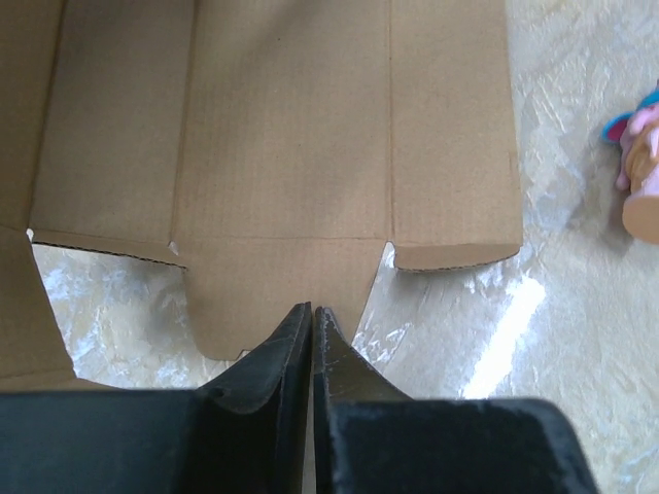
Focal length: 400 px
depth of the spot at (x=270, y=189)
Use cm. The spot at (x=270, y=189) appears at a camera distance of 16.6 cm.
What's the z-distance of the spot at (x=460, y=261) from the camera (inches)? The spot at (x=460, y=261) sits 5.9 in from the camera.
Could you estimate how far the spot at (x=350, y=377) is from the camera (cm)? The spot at (x=350, y=377) has a depth from the camera of 8.3 cm.
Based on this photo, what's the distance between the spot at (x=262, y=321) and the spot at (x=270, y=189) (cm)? Measured point to point, the spot at (x=262, y=321) and the spot at (x=270, y=189) are 5.4 cm apart.
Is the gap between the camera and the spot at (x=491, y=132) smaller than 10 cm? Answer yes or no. no
